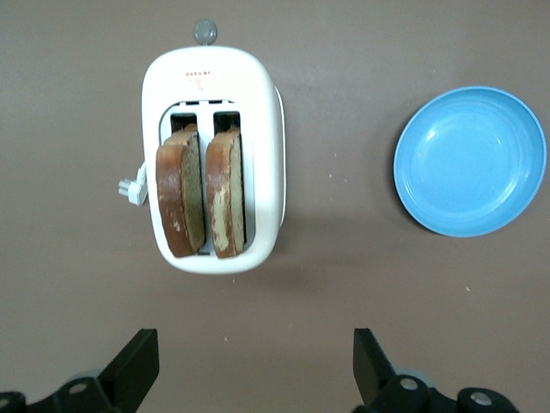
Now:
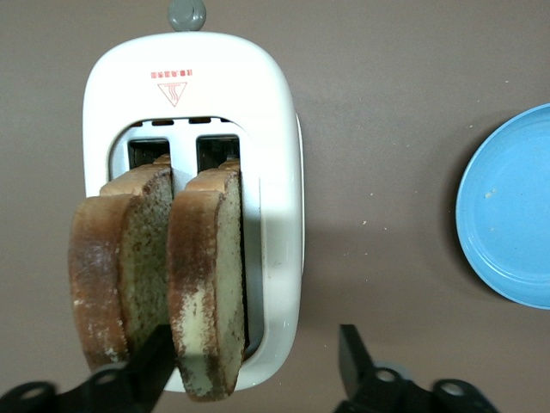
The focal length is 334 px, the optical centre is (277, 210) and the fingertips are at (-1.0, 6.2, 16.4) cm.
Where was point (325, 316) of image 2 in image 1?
[300, 247]
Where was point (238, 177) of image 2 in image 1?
[239, 138]
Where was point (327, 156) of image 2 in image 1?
[303, 126]
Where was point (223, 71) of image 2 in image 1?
[230, 71]
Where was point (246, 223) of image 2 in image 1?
[244, 167]
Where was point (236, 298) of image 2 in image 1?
[239, 207]
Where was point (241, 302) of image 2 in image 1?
[241, 212]
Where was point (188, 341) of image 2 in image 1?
[217, 217]
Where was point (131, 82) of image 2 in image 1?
[173, 78]
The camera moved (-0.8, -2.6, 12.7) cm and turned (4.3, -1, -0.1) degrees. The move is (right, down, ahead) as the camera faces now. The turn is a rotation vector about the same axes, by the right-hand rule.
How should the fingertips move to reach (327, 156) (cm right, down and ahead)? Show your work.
Same point in image 1: (303, 126)
Lens distortion: small, but the shift is too small to rely on once the turn is undone
Depth ≈ 34.4 cm
Right of the camera = (x − centre x) × depth / focal length = (327 − 277) × 34.4 / 334 = 5.1 cm
Down from the camera = (y − centre y) × depth / focal length = (156 − 210) × 34.4 / 334 = -5.6 cm
From the fingertips = (right, down, depth) − fingertips = (5.1, -5.6, 34.4) − (-1.0, 6.2, 16.4) = (6.1, -11.8, 18.0) cm
Would the fingertips close on that exact spot? no
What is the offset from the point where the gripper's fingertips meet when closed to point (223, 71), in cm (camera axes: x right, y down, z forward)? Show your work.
Same point in image 1: (230, 71)
Lens distortion: small
Corrected for the turn = (230, 71) rotated by (-4.3, 1, 0.1) degrees = (237, 100)
Parallax in y = 100 − 71 = 29 px
Pixels from centre = 100 − 210 = -110 px
Depth = (focal length × move down − pixels from centre × move ahead) / parallax = (334 × (-2.6) − (-110) × 12.7) / 29 = (-868.4 − (-1397)) / 29 = 528.6 / 29 = 18.2 cm
Right of the camera = (x − centre x) × depth / focal length = (223 − 277) × 18.2 / 334 = -2.9 cm
Down from the camera = (y − centre y) × depth / focal length = (71 − 210) × 18.2 / 334 = -7.6 cm
From the fingertips = (right, down, depth) − fingertips = (-2.9, -7.6, 18.2) − (-1.0, 6.2, 16.4) = (-1.9, -13.8, 1.8) cm
Would the fingertips close on that exact spot? no
